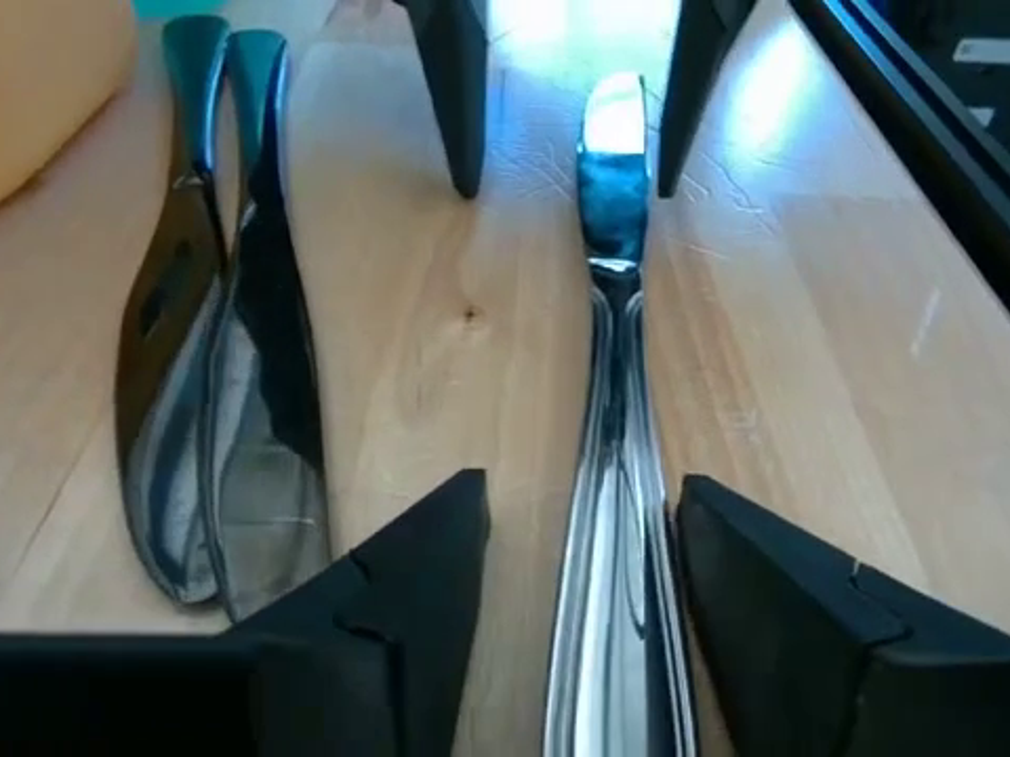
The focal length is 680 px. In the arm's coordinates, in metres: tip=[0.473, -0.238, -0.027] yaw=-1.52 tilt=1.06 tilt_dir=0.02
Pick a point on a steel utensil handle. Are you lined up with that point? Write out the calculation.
Steel utensil handle: pixel (604, 379)
Spot straight below the gripper: (577, 508)
Gap right in the picture ≈ 0.007 m
Gap up in the picture ≈ 0.028 m
Picture right, in the arm's axes = (cos(yaw), sin(yaw)) = (cos(-1.52), sin(-1.52)) = (0.051, -0.999)
Picture up, in the arm's axes = (-sin(yaw), cos(yaw)) = (0.999, 0.051)
Move = gap right × picture right + gap up × picture up = 0.007 × (0.051, -0.999) + 0.028 × (0.999, 0.051) = (0.028, -0.006) m
New position = tip + move = (0.473, -0.238) + (0.028, -0.006) = (0.501, -0.244) m
Length of the move = √(0.028² + (-0.006)²) = 0.029 m
Lined up (within 0.02 m)? 0.029 ≥ 0.02, so no
